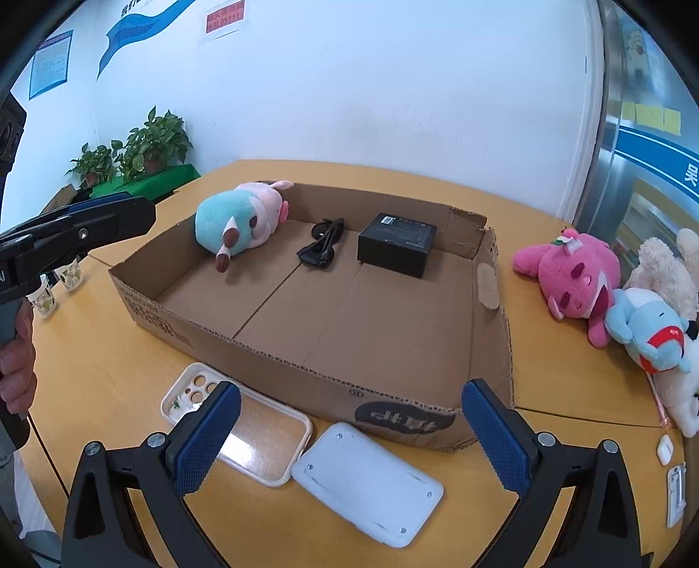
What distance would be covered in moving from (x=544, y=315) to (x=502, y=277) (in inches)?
3.89

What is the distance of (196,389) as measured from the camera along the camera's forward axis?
23.5cm

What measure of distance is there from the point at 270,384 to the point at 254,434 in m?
0.054

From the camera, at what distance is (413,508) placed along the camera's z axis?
14.9cm

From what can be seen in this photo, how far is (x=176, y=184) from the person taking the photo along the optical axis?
40.41 inches

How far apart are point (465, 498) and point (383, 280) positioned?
0.285m

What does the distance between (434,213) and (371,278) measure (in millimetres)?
161

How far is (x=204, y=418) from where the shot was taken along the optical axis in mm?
77

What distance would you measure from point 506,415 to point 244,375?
20.8 centimetres

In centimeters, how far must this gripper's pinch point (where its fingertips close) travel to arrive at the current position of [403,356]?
15.9

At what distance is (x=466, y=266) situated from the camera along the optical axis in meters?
0.408

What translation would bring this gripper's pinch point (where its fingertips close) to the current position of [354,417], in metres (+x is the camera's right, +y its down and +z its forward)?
(0.003, 0.050, 0.066)

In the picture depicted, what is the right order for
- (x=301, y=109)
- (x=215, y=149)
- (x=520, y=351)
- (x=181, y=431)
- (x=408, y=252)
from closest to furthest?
1. (x=181, y=431)
2. (x=520, y=351)
3. (x=408, y=252)
4. (x=301, y=109)
5. (x=215, y=149)

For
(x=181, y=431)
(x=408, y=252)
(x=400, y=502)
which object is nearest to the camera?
(x=181, y=431)

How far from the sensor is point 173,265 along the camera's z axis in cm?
34.1

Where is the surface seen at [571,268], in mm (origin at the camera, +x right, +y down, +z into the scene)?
(320, -51, 288)

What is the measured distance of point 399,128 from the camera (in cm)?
74.8

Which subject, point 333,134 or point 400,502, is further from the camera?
point 333,134

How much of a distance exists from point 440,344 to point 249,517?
0.259 metres

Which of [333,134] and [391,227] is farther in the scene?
[333,134]

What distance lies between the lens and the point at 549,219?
0.674 meters

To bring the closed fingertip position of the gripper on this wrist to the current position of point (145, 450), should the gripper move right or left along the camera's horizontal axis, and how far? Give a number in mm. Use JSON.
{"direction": "left", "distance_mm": 65}

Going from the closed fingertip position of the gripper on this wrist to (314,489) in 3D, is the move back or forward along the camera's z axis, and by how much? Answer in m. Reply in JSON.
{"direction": "forward", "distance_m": 0.032}

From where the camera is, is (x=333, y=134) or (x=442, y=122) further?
(x=333, y=134)

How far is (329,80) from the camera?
0.688 meters

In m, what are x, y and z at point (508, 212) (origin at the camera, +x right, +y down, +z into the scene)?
(0.462, -0.268, 0.652)

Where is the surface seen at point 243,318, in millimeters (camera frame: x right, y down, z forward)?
(-129, 17, 307)
